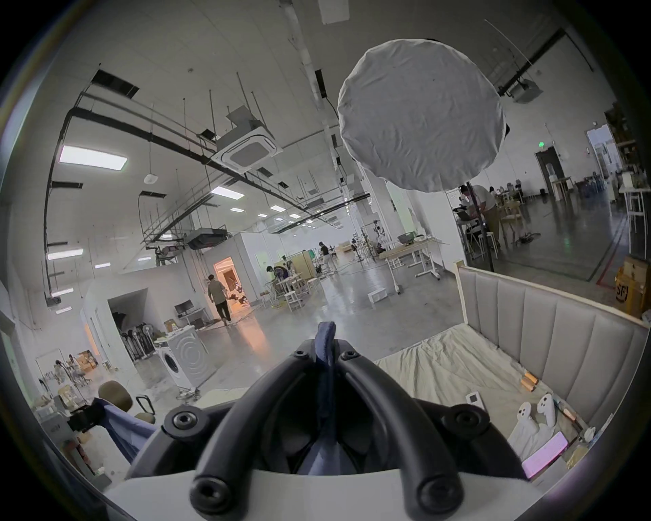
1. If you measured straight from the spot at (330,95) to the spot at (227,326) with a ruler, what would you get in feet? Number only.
25.2
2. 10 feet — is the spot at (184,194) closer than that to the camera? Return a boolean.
false
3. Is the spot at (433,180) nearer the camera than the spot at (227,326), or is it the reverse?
spot at (433,180)
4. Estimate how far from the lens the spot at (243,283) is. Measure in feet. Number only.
23.4
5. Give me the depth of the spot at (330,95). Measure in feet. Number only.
13.2
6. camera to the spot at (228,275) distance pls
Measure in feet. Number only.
23.8
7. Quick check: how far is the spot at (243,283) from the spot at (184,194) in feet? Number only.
13.9
